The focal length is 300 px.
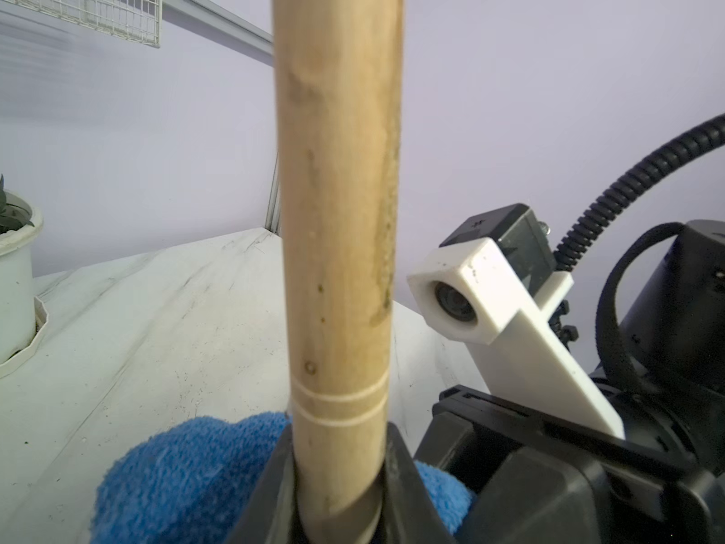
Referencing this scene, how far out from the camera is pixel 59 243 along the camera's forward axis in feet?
1.426

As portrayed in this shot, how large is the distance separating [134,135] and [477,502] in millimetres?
612

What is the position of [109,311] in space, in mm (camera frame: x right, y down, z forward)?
(-348, 50, 400)

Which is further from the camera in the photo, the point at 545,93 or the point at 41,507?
the point at 545,93

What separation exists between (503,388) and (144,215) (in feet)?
2.047

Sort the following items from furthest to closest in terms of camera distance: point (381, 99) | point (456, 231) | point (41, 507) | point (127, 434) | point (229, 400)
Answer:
point (229, 400), point (127, 434), point (41, 507), point (456, 231), point (381, 99)

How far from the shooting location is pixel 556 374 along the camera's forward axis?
117 millimetres

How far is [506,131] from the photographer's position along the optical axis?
23.48 inches

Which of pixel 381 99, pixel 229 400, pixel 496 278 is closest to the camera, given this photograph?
pixel 381 99

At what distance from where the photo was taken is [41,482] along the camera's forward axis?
9.21 inches

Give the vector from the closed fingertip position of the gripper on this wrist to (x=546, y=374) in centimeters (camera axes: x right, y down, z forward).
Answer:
(7.4, -1.4, 2.4)

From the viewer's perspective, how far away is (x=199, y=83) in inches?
20.77

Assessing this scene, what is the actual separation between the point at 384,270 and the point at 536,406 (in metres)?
0.121

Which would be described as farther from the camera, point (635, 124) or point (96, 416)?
point (635, 124)

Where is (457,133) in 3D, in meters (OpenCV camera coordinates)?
(0.192, -0.262, 0.630)

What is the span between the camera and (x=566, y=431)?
0.395ft

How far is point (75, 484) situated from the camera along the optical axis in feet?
0.788

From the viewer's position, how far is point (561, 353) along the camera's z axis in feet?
0.370

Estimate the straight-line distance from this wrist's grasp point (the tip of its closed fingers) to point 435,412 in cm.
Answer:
7.7

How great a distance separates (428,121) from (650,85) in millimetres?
345

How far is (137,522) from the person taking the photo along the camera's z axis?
2.45 inches

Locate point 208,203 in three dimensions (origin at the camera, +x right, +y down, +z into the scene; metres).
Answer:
(-0.341, -0.141, 0.653)

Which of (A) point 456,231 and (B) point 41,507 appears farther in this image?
(B) point 41,507

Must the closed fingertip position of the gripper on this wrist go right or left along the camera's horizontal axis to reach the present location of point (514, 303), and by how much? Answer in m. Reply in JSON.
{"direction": "right", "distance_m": 0.058}

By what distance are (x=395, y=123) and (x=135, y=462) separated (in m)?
0.094

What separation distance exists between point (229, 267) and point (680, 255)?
603 mm

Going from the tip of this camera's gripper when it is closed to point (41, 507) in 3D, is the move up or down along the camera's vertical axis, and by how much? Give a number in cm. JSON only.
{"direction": "down", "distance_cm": 12.1}
